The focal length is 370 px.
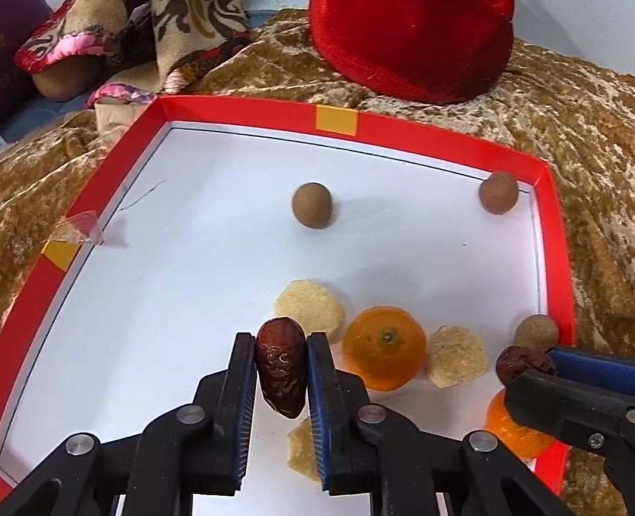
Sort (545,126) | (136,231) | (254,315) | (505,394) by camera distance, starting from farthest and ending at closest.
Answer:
1. (545,126)
2. (136,231)
3. (254,315)
4. (505,394)

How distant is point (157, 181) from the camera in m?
0.209

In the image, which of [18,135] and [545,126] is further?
[18,135]

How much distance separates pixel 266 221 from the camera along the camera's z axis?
0.193m

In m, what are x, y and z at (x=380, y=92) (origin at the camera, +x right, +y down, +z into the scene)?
(0.049, -0.123, 0.252)

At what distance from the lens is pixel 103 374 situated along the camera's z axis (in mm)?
149

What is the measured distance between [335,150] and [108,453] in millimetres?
199

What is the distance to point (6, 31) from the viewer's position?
0.208m

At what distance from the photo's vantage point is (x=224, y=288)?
0.173 meters

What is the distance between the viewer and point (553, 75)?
25.9 cm

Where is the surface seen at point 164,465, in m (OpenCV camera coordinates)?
(-0.029, 0.041, 0.059)

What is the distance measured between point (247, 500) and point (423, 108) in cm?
26.2

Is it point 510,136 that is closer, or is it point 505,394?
point 505,394

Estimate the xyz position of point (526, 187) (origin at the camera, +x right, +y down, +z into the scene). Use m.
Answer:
(0.133, -0.043, 0.201)

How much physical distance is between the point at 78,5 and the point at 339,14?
18.6cm

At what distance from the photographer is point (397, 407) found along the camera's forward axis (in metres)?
0.144

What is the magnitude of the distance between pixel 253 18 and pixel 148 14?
0.409 ft

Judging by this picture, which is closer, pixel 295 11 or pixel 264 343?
pixel 264 343

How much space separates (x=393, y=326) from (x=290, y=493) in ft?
0.261

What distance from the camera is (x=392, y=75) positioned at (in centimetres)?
23.1

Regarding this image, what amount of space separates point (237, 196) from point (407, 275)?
0.337ft

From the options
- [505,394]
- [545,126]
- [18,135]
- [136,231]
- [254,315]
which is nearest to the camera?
[505,394]

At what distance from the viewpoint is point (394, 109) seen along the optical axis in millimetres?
243
